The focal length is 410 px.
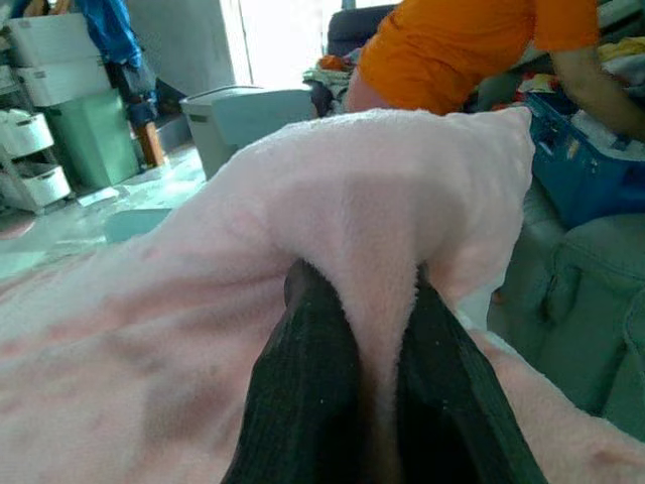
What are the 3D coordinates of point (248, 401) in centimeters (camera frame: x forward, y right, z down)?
(6.1, -1.1, 2.4)

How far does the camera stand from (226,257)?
0.106 m

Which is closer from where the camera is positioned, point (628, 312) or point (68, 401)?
point (68, 401)

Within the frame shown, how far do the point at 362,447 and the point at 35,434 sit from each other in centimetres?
9.8

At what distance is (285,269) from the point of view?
9.9cm

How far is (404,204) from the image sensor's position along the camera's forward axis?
7.6 centimetres

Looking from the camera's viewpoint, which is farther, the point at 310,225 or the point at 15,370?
the point at 15,370

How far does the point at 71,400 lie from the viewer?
113mm

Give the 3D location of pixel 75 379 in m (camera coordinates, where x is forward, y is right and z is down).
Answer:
(0.117, -0.072, 0.040)

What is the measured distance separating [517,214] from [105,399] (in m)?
0.135

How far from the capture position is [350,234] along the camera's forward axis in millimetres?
72

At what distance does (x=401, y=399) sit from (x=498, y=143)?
0.316ft

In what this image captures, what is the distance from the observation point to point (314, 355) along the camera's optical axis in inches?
2.38

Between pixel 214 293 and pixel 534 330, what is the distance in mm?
1002

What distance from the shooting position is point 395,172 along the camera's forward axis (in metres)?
0.079

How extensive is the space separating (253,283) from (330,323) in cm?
4.8

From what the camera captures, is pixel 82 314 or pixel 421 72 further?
pixel 421 72

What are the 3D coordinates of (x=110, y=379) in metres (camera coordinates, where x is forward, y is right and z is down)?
(0.111, -0.058, 0.038)

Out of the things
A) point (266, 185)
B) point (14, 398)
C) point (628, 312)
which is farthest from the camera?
point (628, 312)

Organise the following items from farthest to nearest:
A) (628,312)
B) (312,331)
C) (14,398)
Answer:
(628,312) > (14,398) > (312,331)

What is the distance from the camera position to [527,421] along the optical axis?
7.9 cm

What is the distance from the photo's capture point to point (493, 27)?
842mm

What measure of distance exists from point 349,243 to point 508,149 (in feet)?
0.297
